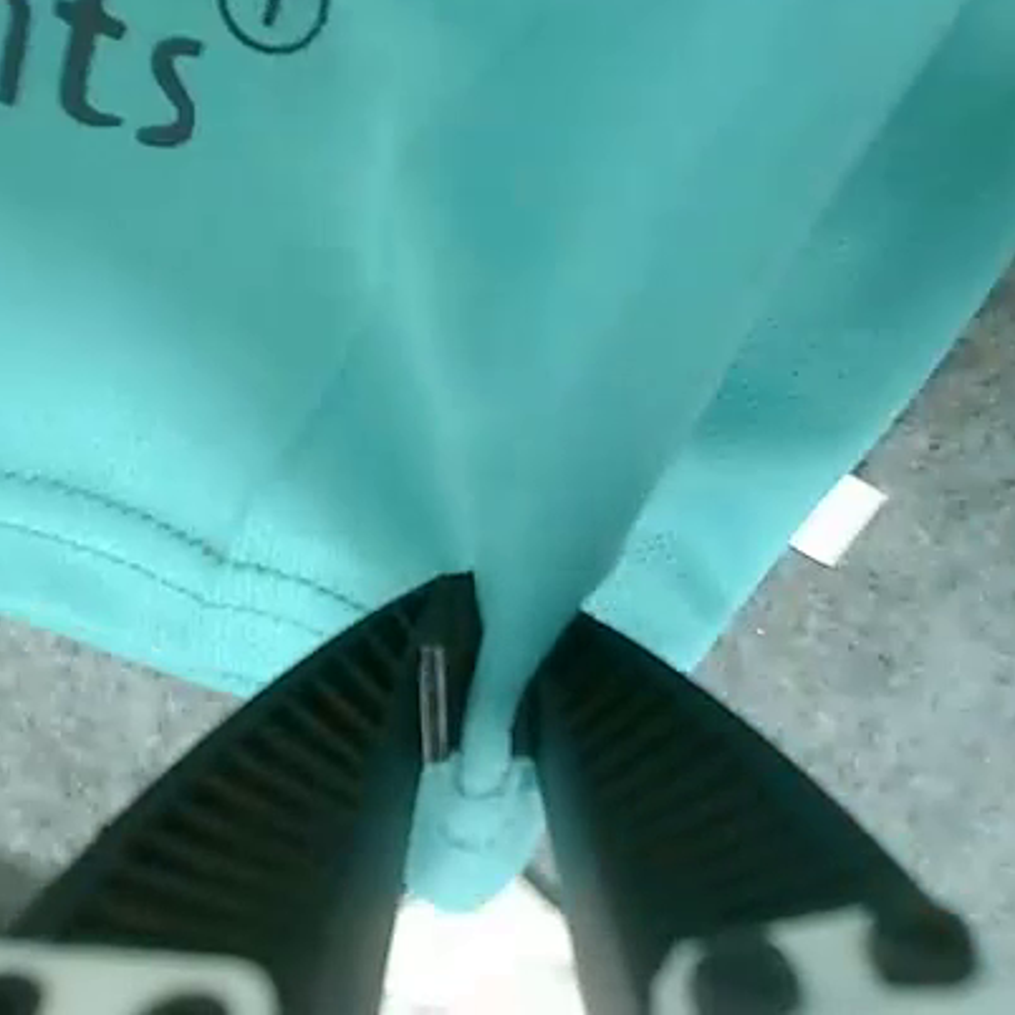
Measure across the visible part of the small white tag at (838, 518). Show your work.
Actual span ≈ 1.4 cm
Endpoints: (810, 556), (866, 482)
Span in the image = √((866 − 810)² + (556 − 482)²) = 93 px
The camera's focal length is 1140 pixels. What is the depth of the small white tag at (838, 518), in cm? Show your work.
Depth = focal length × actual span / span in the image = 1140 × 1.4 / 93 = 17.2 cm
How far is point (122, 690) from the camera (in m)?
0.17
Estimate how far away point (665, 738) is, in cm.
10.4
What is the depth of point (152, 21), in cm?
12.1
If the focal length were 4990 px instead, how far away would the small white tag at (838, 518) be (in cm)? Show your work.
Depth = focal length × actual span / span in the image = 4990 × 1.4 / 93 = 75.1 cm
